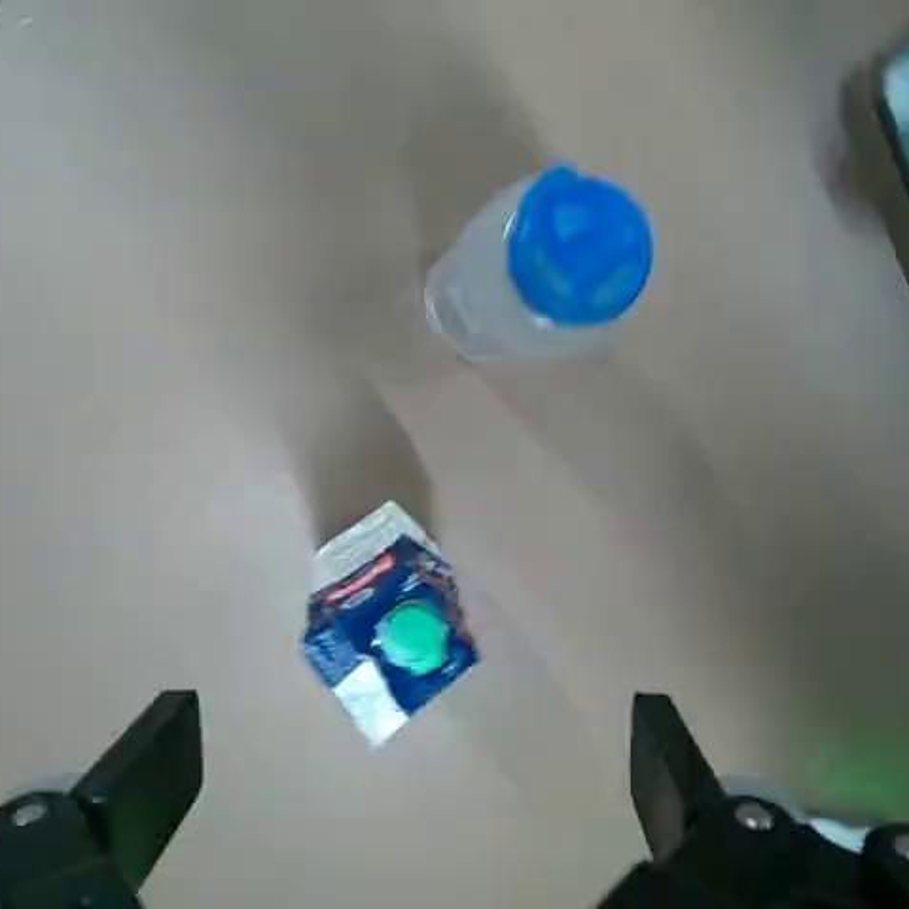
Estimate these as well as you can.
Current distance from fingertips to the milk at pixel (391,625)? 21.8 cm
